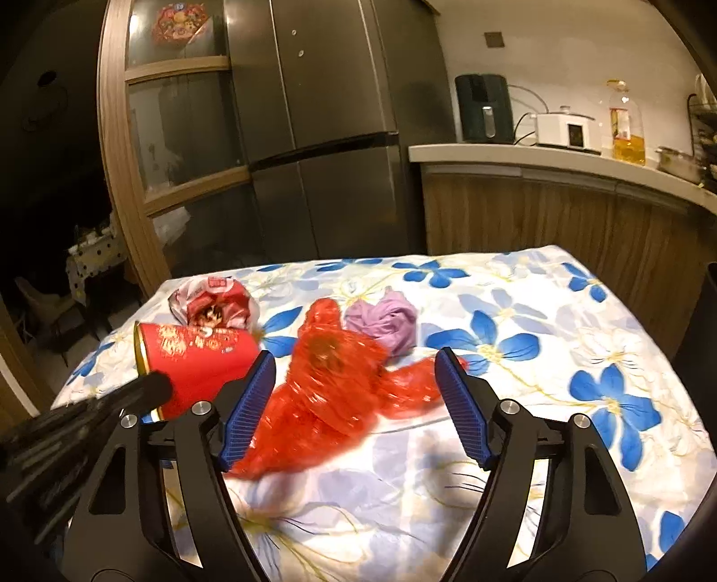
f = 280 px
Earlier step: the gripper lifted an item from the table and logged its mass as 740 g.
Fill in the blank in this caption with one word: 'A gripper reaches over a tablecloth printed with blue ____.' flowers
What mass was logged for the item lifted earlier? 740 g
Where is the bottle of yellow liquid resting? The bottle is on the countertop at the back right.
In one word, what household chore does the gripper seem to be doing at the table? Tidying
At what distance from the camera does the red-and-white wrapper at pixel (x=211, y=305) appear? about 22.9 cm
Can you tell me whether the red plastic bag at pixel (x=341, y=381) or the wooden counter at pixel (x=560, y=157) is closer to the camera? the red plastic bag
